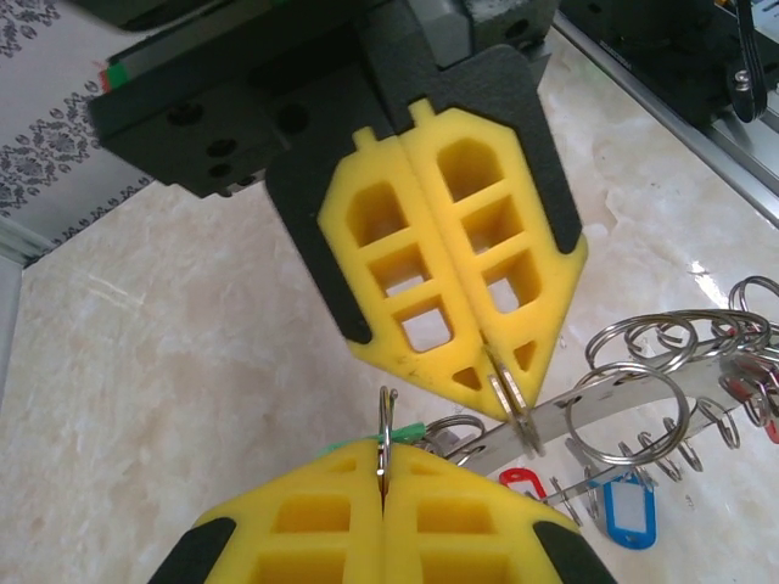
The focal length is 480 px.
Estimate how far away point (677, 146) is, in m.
0.33
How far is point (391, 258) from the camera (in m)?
0.09
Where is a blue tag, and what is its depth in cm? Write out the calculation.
Location: (631, 526)
Edge pixels: (606, 513), (653, 510)
Size in the image = √((653 − 606)² + (513 − 510)²) = 47 px
Actual size ≈ 2.3 cm
Distance = focal length × actual size ÷ size in the image = 480 × 2.3 ÷ 47 = 23.5 cm
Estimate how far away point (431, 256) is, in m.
0.09
